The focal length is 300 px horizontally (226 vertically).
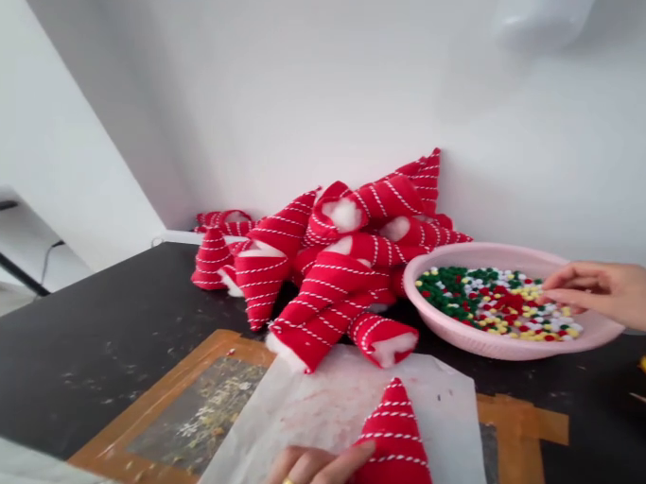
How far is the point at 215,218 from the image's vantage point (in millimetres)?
771

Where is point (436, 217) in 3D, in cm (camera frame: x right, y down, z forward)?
(20.6, -6.0, 53.4)

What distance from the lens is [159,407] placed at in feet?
1.108

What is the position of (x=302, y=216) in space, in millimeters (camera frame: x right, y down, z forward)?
(-30, -51, 488)

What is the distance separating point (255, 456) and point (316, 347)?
0.149m

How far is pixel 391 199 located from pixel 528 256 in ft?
0.811

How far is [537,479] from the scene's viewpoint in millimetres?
211

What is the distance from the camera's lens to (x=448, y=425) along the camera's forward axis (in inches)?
10.56

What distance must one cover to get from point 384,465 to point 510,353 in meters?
0.205

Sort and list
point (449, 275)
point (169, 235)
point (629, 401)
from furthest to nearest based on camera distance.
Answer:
point (169, 235)
point (449, 275)
point (629, 401)

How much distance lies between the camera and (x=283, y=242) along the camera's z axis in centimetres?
48.2

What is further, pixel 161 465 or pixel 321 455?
pixel 161 465

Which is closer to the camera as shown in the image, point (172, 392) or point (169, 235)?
point (172, 392)

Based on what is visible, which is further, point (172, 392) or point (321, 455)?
point (172, 392)

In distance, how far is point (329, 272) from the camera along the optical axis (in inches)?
15.12

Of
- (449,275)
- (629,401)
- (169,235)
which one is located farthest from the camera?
(169,235)

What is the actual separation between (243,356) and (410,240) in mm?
329

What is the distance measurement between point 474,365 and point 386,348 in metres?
0.140

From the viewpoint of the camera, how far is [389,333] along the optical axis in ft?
1.113

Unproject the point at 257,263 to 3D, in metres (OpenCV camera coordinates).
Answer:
(-0.092, 0.042, 0.445)

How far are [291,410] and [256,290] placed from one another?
0.227 m

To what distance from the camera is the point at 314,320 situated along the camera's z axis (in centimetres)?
37.4

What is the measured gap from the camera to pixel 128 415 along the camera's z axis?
1.093ft
